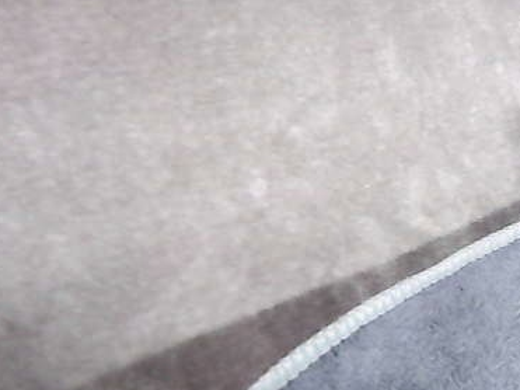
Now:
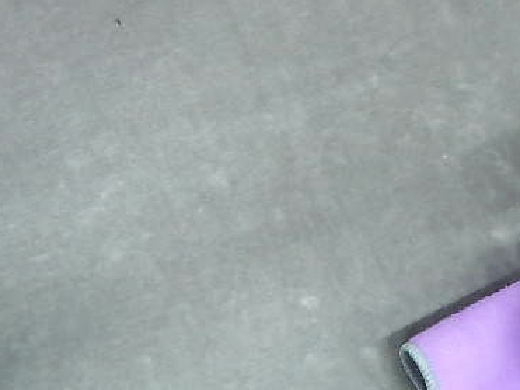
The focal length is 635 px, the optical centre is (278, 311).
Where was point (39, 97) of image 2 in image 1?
out of view
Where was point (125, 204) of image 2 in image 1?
out of view
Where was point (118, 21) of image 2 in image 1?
out of view
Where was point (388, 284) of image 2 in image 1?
out of view
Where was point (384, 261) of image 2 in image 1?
out of view
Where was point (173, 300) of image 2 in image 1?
out of view
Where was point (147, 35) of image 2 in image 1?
out of view
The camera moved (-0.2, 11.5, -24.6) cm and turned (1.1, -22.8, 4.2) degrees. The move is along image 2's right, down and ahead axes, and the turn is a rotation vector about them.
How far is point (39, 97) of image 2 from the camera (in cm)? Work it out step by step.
Match in image 1: out of view, so can't triangulate
Estimated depth: about 36.3 cm
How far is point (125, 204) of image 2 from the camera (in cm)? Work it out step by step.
Match in image 1: out of view, so can't triangulate
Estimated depth: about 35.7 cm
